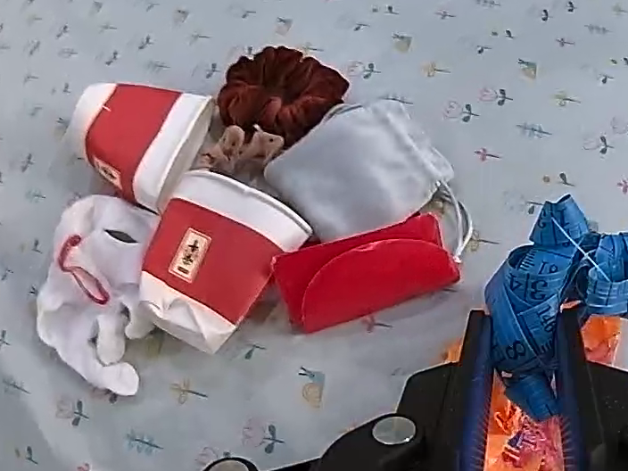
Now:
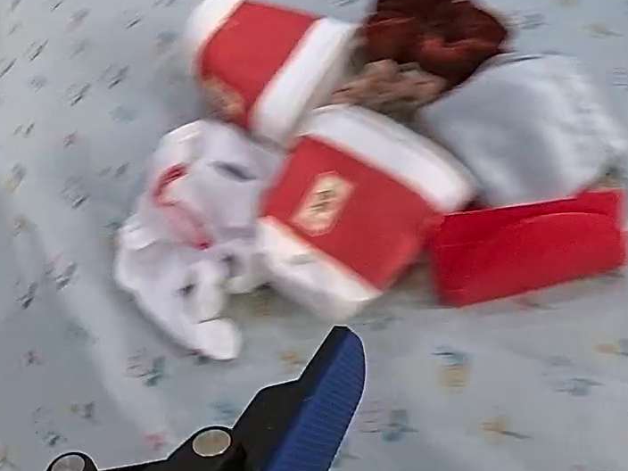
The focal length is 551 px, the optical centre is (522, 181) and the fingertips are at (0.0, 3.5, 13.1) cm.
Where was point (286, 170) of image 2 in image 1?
[157, 232]
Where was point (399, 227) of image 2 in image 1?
[250, 269]
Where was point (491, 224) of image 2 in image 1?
[323, 258]
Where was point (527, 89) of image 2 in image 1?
[355, 135]
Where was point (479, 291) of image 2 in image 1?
[323, 317]
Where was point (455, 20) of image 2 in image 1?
[298, 79]
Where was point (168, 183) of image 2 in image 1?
[69, 251]
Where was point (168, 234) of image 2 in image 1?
[74, 295]
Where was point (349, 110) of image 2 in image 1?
[207, 172]
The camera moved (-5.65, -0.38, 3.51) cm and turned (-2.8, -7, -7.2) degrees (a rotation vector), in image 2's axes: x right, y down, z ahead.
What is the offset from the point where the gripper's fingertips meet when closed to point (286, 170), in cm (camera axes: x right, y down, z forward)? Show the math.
Same point in image 1: (157, 232)
Lens distortion: too large to triangulate
Estimated depth ≈ 23.9 cm
Right of the camera ≈ -10.9 cm
Down from the camera ≈ -0.5 cm
Offset = (right, down, depth) - fingertips = (-10.9, -0.5, 23.9) - (0.0, 3.5, 13.1) = (-10.9, -4.0, 10.8) cm
Would the fingertips close on that exact spot? no
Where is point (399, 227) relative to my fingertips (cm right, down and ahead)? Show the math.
Same point in image 1: (250, 269)
Lens distortion: too large to triangulate
Estimated depth ≈ 23.6 cm
Right of the camera = (x - centre x) * depth / focal length = (399 - 522) * 23.6 / 551 = -5.3 cm
Down from the camera = (y - centre y) * depth / focal length = (227 - 181) * 23.6 / 551 = 2.0 cm
Offset = (right, down, depth) - fingertips = (-5.3, 2.0, 23.6) - (0.0, 3.5, 13.1) = (-5.3, -1.5, 10.5) cm
Would the fingertips close on that exact spot? no
